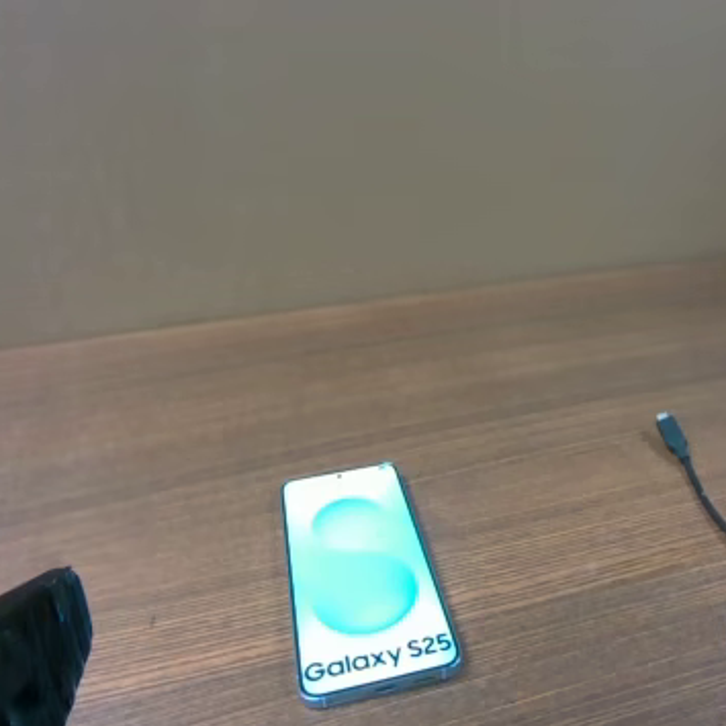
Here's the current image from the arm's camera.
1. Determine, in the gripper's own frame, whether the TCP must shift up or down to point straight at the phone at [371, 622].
Down
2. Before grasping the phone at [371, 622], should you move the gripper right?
No
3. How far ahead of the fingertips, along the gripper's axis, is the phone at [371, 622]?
14.8 centimetres
